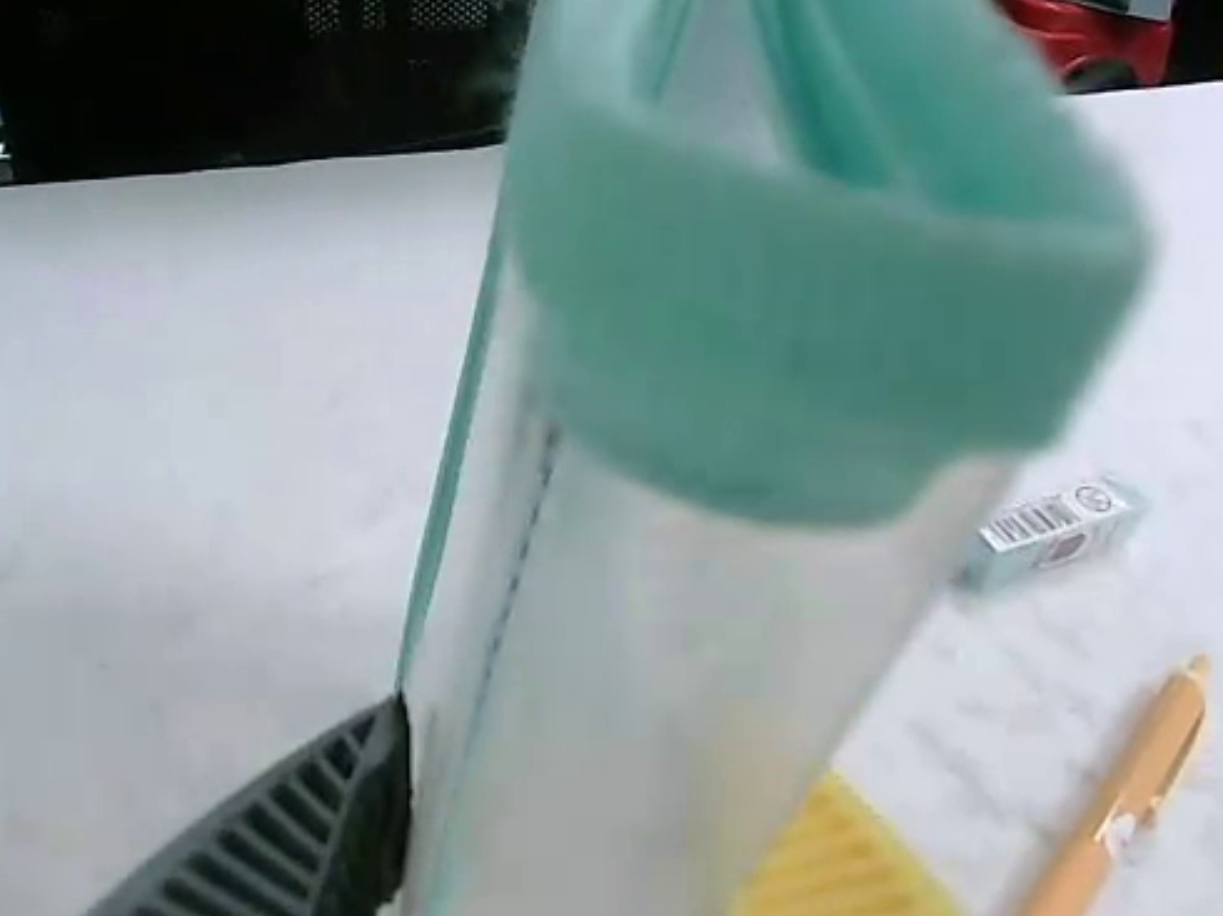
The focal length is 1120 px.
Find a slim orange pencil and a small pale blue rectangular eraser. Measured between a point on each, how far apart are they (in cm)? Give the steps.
Slim orange pencil: pixel (1124, 812), depth ≈ 27.0 cm
Small pale blue rectangular eraser: pixel (1059, 527), depth ≈ 32.5 cm
Gap across the image ≈ 6.8 cm
Depth gap = 32.5 - 27.0 = 5.5 cm
Distance = √(gap across the image² + depth gap²) = √(6.8² + 5.5²) = 8.7 cm
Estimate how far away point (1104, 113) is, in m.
0.52
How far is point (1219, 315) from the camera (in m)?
0.42
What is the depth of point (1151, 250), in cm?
43.7
